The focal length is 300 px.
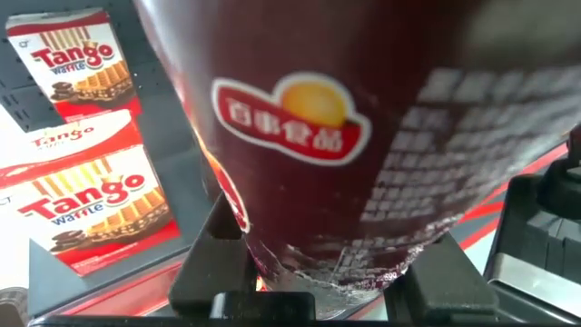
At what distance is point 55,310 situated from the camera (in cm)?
25.6
